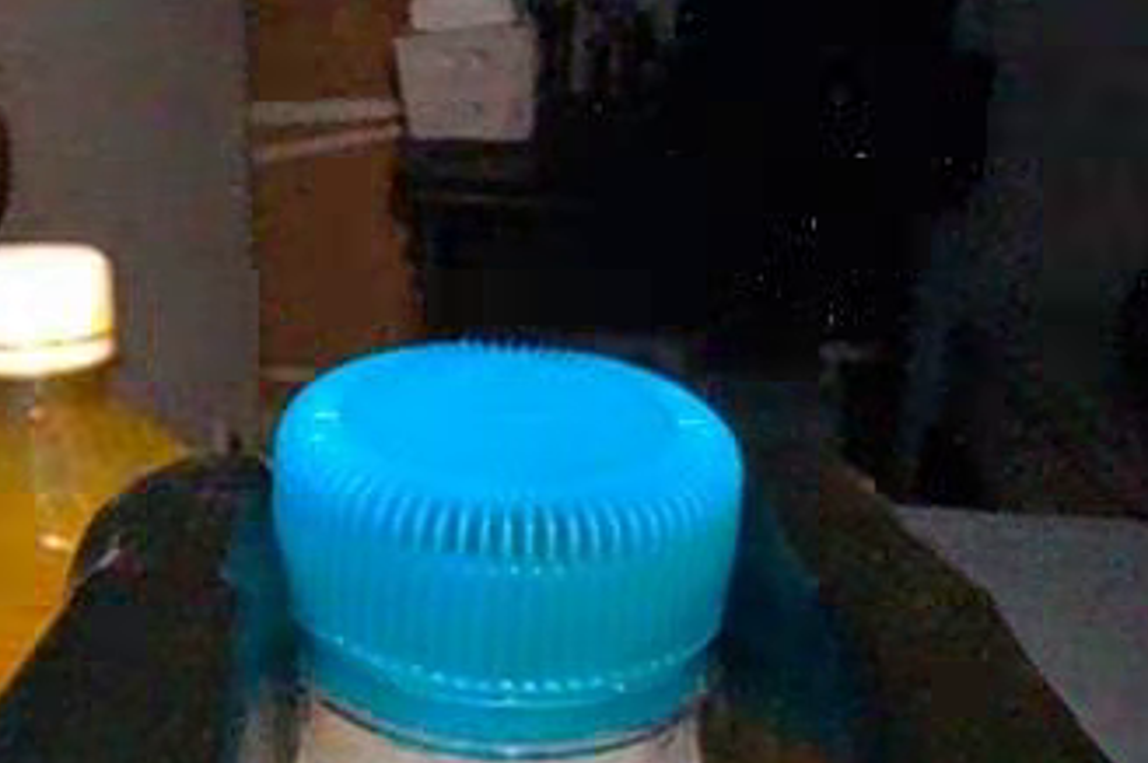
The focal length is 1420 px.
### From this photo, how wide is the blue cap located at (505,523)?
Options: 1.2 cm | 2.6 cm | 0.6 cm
2.6 cm

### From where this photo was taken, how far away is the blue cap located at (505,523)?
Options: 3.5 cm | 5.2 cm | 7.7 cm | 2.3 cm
7.7 cm

